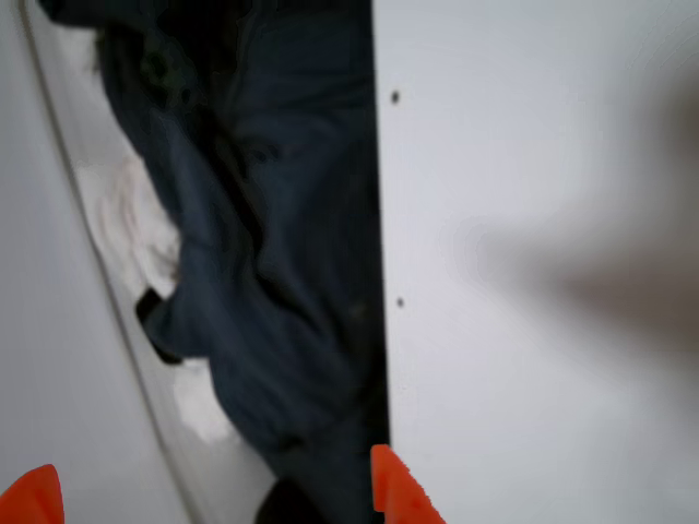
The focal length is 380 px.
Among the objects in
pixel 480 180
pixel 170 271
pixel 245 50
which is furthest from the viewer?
pixel 170 271

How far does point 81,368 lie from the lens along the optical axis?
1140 millimetres

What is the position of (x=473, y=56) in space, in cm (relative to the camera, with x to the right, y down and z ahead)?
(7.1, -12.0, 21.5)

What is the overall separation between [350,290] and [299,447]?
51.8cm

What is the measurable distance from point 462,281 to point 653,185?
0.398 feet

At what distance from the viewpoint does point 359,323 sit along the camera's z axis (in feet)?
1.51

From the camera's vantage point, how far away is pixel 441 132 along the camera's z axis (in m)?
0.24

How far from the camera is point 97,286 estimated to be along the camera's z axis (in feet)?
3.84

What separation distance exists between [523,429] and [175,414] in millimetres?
1228

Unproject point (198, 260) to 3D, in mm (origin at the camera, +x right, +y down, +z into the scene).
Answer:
(-223, -10, 567)

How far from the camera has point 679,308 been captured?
0.563 ft

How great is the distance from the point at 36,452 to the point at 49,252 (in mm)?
571

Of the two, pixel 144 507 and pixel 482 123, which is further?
pixel 144 507

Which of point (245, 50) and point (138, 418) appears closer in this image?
point (245, 50)

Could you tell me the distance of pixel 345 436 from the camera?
0.65m

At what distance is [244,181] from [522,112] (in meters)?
0.40

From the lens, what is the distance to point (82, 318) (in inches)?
45.05

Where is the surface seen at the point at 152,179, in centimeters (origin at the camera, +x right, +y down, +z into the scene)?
(-42.9, -19.3, 83.8)

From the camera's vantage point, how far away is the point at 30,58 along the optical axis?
3.382 feet

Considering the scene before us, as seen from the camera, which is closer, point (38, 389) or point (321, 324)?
point (321, 324)

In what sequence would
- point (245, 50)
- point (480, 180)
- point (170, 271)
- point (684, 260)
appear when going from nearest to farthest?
point (684, 260) → point (480, 180) → point (245, 50) → point (170, 271)

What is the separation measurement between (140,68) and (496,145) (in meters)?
0.75

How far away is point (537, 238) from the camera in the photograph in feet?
0.71
